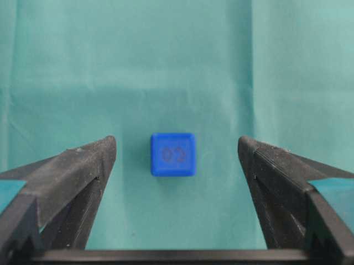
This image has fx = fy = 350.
Input: I'm about to grab the blue block at 173,154. How wide is it?
Output: The real width of the blue block at 173,154 is roughly 40 mm.
